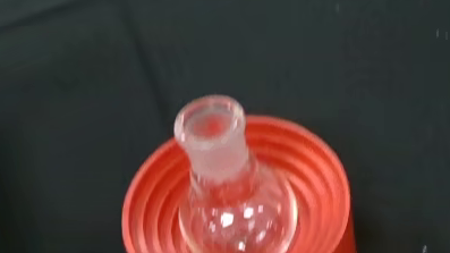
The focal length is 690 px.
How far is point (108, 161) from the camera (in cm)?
38.0
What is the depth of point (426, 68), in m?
0.384
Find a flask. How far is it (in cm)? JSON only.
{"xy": [230, 208], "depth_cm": 27.4}
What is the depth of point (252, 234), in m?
0.276
